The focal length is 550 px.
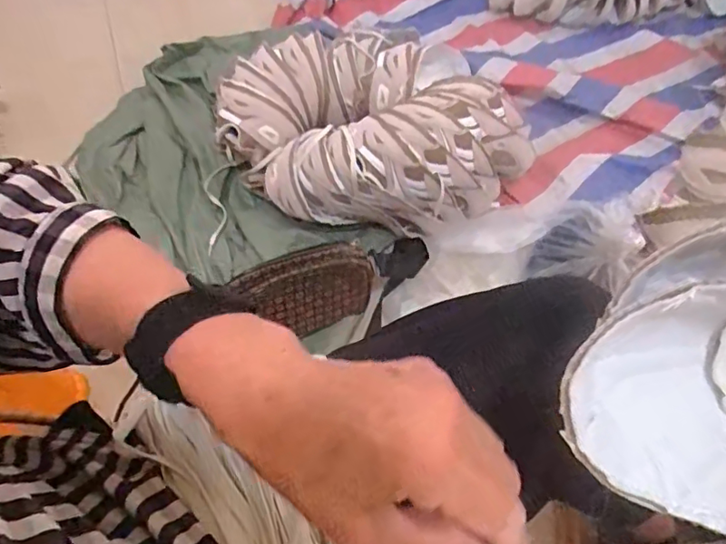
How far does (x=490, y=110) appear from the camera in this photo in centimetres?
87.8

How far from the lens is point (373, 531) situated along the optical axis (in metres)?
0.204

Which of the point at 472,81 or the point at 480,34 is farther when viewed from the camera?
the point at 480,34

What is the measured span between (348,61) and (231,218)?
352 mm

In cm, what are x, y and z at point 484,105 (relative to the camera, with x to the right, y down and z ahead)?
(19.3, -26.5, 87.1)

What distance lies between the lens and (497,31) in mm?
1279

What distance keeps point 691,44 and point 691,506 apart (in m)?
1.326

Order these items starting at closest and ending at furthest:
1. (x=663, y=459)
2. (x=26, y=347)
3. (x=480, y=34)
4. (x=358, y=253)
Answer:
1. (x=663, y=459)
2. (x=26, y=347)
3. (x=358, y=253)
4. (x=480, y=34)

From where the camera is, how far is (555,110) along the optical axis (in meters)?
1.130

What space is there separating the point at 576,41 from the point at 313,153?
791 millimetres

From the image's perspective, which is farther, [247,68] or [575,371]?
[247,68]

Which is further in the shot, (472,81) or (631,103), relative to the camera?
(631,103)

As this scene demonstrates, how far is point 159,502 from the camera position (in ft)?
0.912

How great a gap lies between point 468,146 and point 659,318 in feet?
2.207

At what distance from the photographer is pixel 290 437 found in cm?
20.8

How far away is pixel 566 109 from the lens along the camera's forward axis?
3.669 feet

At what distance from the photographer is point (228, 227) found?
0.969m

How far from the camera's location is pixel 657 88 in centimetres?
119.8

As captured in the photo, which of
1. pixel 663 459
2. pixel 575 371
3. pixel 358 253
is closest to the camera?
pixel 575 371

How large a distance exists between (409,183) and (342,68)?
305 millimetres

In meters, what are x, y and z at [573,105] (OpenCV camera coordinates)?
(0.423, -0.335, 1.101)

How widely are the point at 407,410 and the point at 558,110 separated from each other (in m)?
1.077

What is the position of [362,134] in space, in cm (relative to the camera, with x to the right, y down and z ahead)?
(-0.1, -21.6, 85.9)
